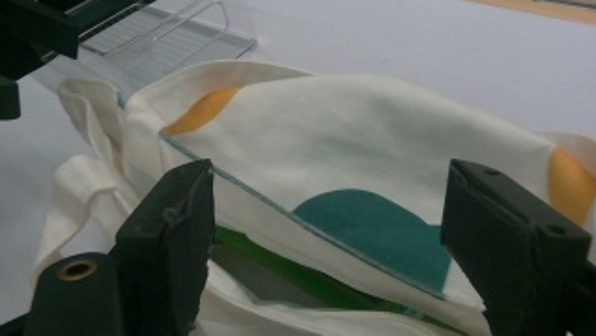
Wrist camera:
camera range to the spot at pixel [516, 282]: 7.3 centimetres
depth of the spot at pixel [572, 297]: 6.8 centimetres
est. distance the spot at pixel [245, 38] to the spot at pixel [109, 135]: 23.1 centimetres
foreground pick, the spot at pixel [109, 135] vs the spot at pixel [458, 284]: the spot at pixel [458, 284]
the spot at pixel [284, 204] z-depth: 24.1 centimetres
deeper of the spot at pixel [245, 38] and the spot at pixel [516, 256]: the spot at pixel [245, 38]
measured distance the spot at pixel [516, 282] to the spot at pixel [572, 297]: 0.8 centimetres
